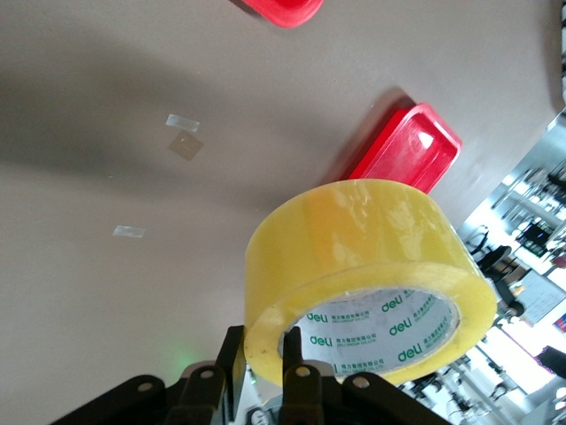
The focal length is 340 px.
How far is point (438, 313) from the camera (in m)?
0.17
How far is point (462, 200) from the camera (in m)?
0.94
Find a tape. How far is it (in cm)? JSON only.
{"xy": [358, 261], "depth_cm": 12.6}
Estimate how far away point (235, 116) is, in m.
0.34
